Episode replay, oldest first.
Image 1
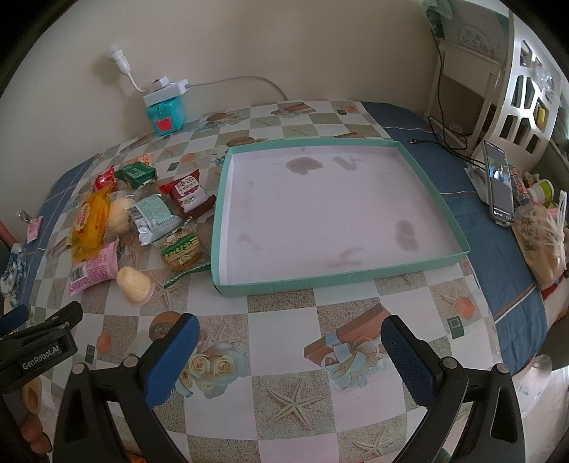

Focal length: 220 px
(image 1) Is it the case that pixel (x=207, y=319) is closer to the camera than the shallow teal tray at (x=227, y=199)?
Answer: Yep.
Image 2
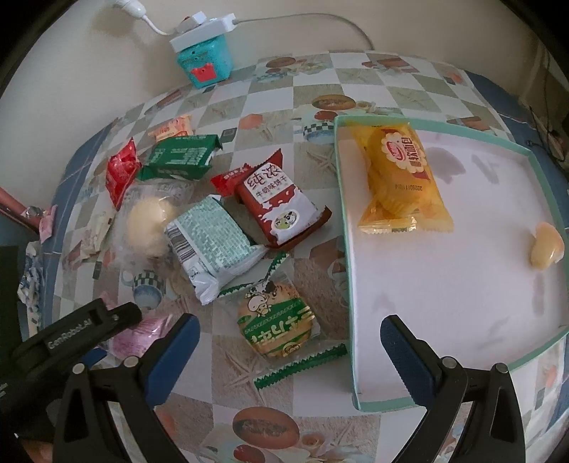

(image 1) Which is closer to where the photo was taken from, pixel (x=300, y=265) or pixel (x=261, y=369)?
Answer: Pretty sure it's pixel (x=261, y=369).
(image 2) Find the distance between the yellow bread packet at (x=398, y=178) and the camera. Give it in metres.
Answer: About 0.125 m from the camera.
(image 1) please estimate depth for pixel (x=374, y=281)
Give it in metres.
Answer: About 0.219 m from the camera.
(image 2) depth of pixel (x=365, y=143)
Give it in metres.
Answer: Roughly 0.148 m.
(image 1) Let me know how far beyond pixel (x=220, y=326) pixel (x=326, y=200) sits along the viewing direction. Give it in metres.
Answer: Roughly 0.082 m farther from the camera.
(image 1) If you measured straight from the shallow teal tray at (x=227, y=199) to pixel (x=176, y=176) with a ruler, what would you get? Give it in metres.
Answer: Roughly 0.141 m.
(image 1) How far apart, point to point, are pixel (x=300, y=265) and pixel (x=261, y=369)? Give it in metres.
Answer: ~0.112 m
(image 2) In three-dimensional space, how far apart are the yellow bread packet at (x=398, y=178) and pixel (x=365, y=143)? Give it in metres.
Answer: About 0.045 m.
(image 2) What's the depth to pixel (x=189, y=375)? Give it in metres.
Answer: 0.151 m, roughly.
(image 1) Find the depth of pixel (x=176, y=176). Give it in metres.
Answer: I'd estimate 0.329 m.
